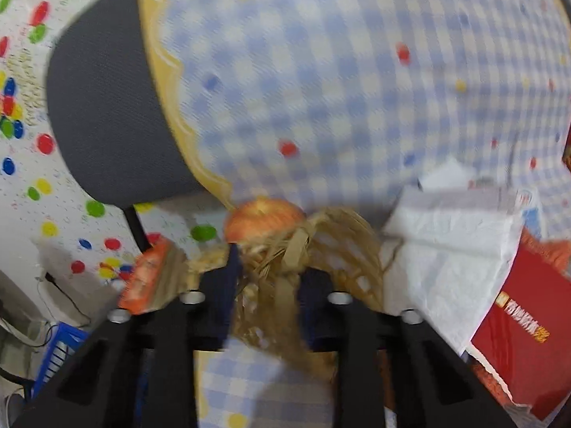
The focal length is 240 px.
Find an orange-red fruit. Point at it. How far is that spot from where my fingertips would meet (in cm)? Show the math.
Where the fingertips would meet: at (263, 254), depth ≈ 13.1 cm
Orange-red fruit: at (262, 224), depth ≈ 21.9 cm
Forward = object depth − fingertip depth = 21.9 − 13.1 = 8.8 cm
Right of the fingertips ≈ -0.1 cm
Down from the fingertips ≈ -0.4 cm
Straight-line distance = √(forward² + right² + down²) = √(8.8² + (-0.1)² + (-0.4)²) = 8.8 cm
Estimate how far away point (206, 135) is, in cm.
20.6
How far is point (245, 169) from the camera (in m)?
0.225
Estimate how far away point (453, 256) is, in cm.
12.4
